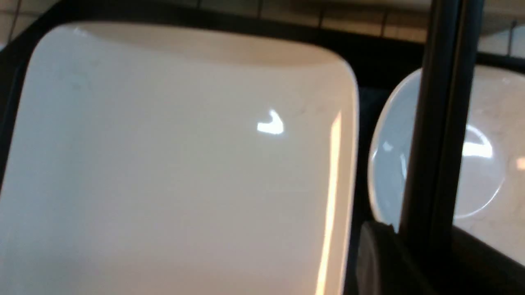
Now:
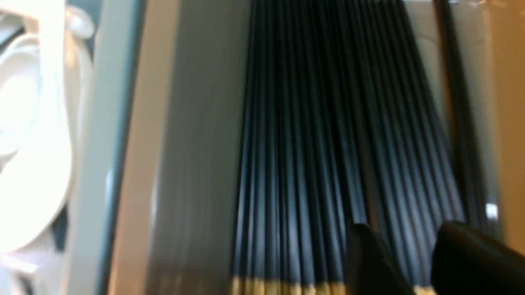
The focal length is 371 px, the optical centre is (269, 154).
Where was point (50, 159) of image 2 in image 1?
out of view
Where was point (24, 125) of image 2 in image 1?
out of view
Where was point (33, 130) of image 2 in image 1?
out of view
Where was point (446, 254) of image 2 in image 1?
on the gripper
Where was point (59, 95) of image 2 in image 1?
out of view
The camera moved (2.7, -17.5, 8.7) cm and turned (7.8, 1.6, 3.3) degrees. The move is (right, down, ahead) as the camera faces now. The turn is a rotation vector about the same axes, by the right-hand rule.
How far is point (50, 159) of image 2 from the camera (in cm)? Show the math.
Same point in image 1: out of view, so can't triangulate
Estimated depth ≈ 17.5 cm
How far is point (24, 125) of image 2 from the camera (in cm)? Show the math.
Same point in image 1: out of view, so can't triangulate
Estimated depth ≈ 18.4 cm
